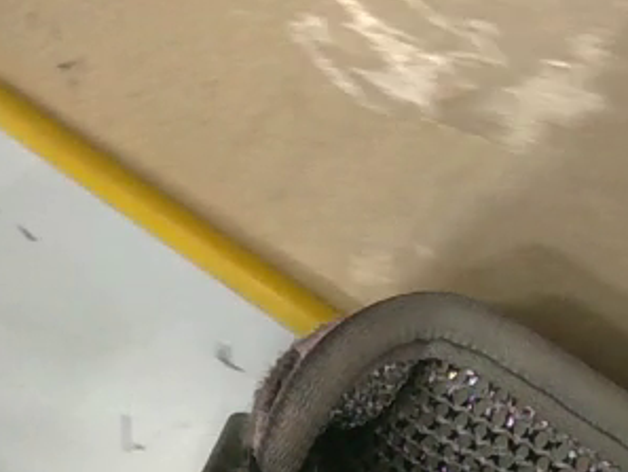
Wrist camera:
Compare the depth of the point at column 172, row 418 and the point at column 299, row 47; which is closer to the camera? Return JSON.
=> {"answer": "point at column 299, row 47"}
closer one? the point at column 187, row 166 / the point at column 457, row 89
Return JSON.
=> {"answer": "point at column 457, row 89"}
Which would the camera see as farther away: the point at column 28, row 295 or the point at column 432, row 136? Return JSON.
=> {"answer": "point at column 28, row 295"}
How far is the point at column 396, row 9 from me, looking through this camera in mm? Return JSON.
=> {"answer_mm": 124}
